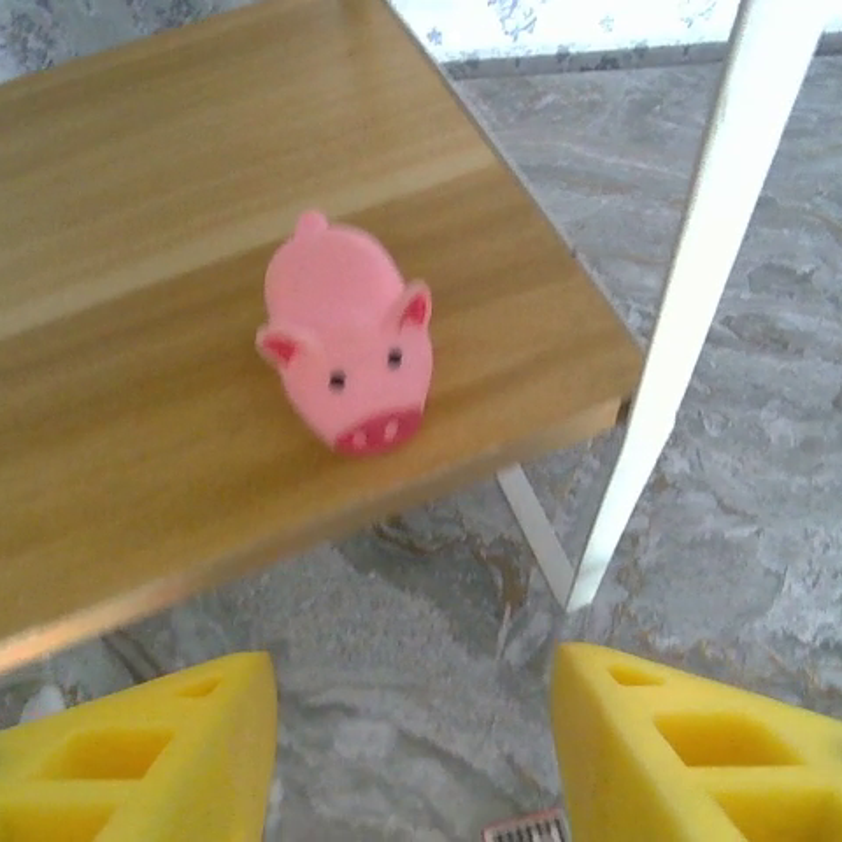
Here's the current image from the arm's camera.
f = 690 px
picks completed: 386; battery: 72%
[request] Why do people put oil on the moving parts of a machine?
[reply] Oil reduces friction, so the parts move smoothly and wear out more slowly.
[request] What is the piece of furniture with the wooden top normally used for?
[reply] It is normally used for putting things on.
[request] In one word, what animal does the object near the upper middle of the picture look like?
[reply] Pig
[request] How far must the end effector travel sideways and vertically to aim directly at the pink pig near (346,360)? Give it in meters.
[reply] 0.012 to the left, 0.029 up
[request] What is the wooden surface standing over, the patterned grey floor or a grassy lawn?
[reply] The wooden surface is above the patterned grey floor.
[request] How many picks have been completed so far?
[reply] 386 picks
